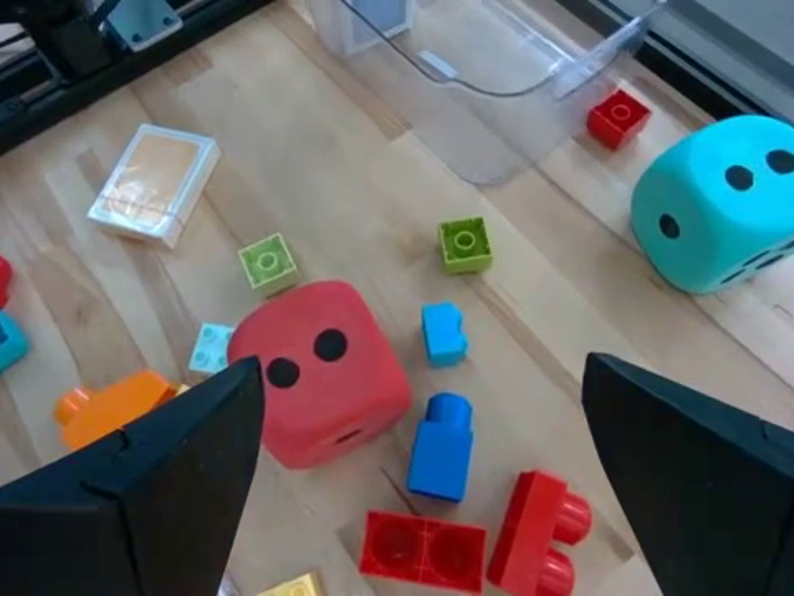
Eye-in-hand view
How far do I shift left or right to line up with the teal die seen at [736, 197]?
184 mm to the right
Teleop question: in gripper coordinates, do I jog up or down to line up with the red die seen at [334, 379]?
down
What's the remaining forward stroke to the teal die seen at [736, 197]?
201 mm
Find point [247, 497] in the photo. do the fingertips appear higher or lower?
higher
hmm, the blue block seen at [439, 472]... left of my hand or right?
right
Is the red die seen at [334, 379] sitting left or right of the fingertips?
left
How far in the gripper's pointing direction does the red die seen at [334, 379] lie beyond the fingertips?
143 mm
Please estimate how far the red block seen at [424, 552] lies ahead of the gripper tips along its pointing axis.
117 mm
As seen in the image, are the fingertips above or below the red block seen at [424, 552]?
above
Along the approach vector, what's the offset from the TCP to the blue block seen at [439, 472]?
147 mm
